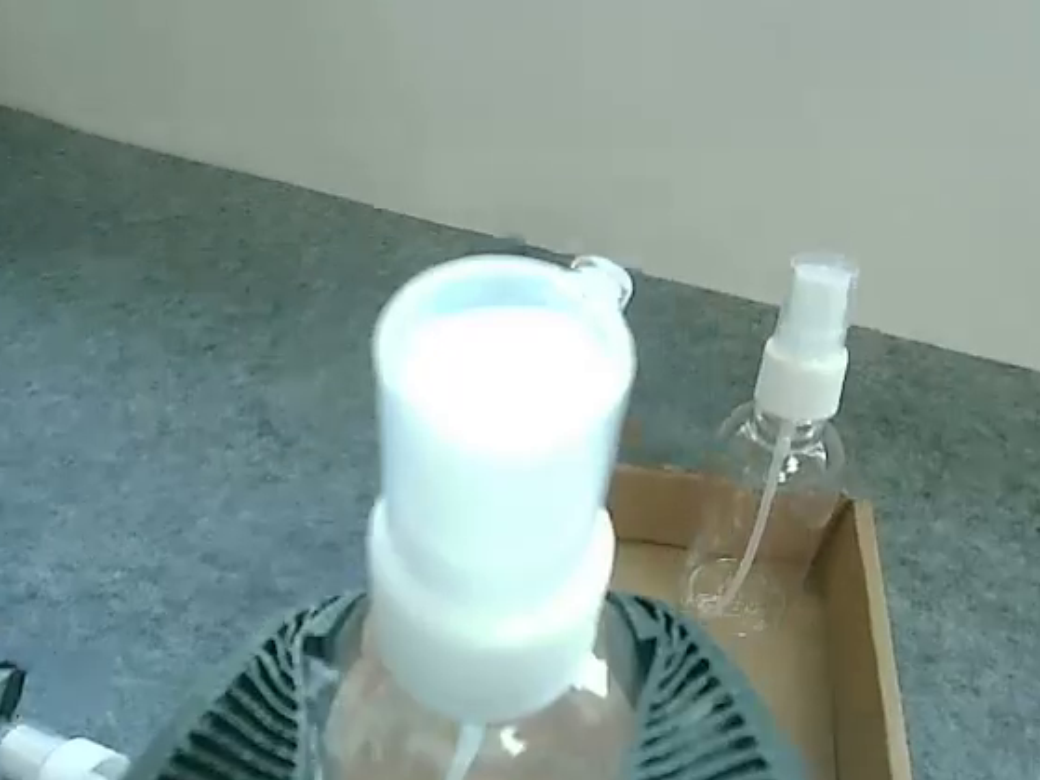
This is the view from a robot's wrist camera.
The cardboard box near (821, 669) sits 298 mm from the camera.
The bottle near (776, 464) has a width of 37 mm.
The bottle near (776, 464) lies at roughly 250 mm from the camera.
